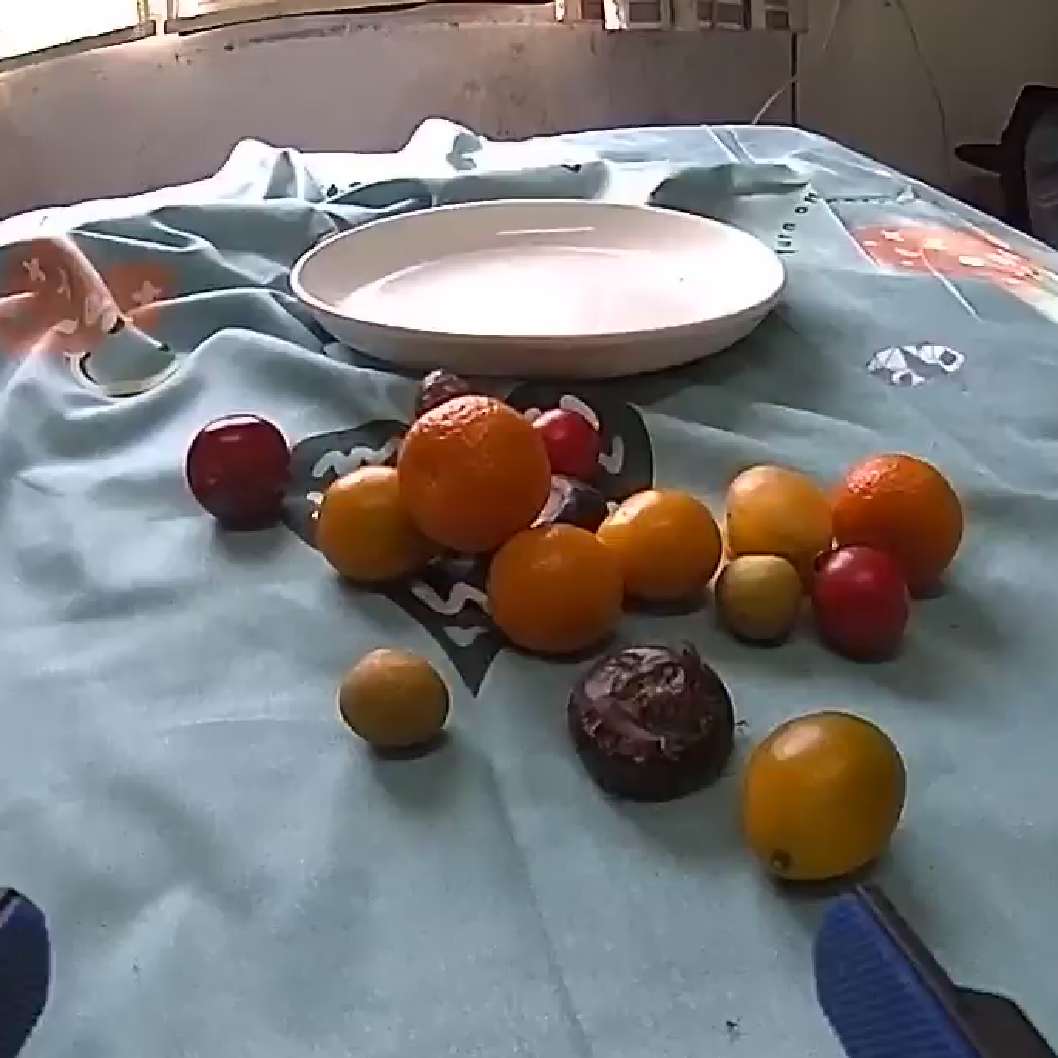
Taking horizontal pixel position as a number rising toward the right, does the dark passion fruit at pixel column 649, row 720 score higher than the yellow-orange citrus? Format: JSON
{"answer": "no"}
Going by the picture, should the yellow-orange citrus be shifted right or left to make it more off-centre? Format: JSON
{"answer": "right"}
